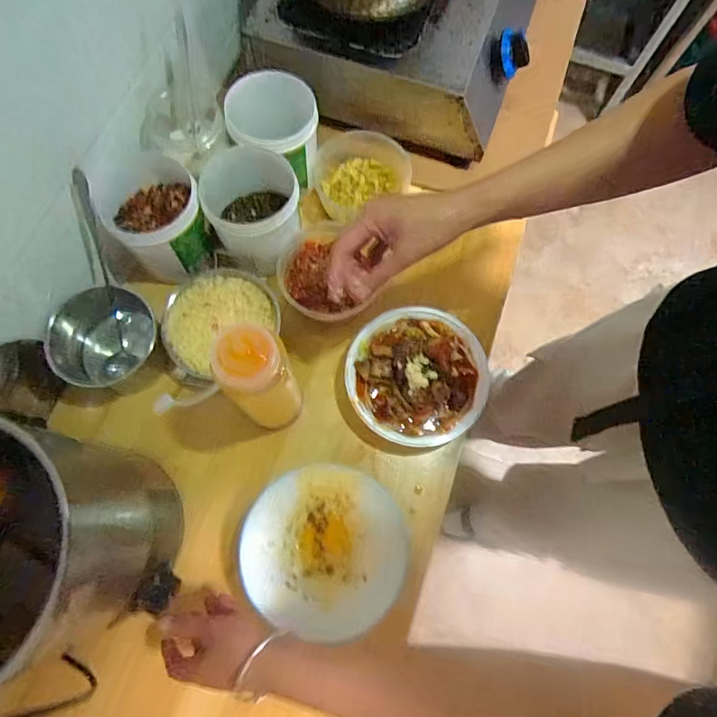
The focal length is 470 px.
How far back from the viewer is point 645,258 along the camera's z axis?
5.022ft

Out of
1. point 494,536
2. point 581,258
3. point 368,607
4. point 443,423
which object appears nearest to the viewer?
point 368,607

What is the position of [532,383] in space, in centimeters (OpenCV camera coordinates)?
(34.6, 5.0, 93.3)

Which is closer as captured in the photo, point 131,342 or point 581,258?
point 131,342

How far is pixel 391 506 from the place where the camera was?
51.7cm

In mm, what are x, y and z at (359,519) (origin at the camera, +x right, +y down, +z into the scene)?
(1, 181, 526)

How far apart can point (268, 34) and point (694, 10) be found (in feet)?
3.93

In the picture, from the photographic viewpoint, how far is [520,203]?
395 mm

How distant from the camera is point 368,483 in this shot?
518 millimetres

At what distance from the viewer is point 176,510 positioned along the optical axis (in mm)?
511

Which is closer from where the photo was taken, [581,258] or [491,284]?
[491,284]

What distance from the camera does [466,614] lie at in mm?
1253

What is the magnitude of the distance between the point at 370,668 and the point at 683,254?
1677 mm

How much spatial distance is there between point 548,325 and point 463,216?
1340mm

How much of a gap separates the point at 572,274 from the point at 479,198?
1303 mm

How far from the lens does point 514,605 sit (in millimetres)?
1266

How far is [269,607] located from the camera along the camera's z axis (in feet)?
1.59

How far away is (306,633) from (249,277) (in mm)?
407

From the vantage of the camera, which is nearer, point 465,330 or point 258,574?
point 258,574

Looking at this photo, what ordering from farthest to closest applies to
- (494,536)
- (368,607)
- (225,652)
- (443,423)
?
(494,536) > (443,423) > (368,607) > (225,652)

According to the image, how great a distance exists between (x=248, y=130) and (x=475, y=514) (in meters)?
0.97

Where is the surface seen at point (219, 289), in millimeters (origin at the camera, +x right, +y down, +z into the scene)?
(-177, -88, 597)

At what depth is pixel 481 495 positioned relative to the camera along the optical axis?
1.15 meters
